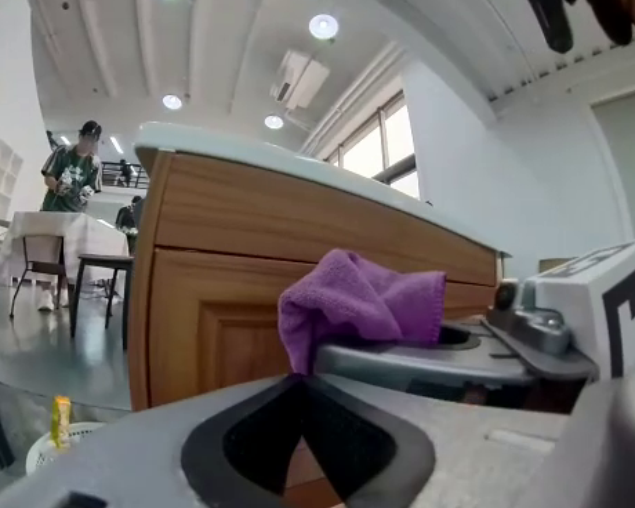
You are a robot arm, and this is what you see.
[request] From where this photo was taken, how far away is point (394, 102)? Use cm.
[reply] The camera is 395.1 cm from point (394, 102).
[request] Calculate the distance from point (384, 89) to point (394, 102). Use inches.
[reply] approx 14.1 in
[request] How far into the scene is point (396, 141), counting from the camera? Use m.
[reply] Approximately 3.812 m.
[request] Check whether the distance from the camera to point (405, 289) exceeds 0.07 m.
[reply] yes
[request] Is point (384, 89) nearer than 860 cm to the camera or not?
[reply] yes
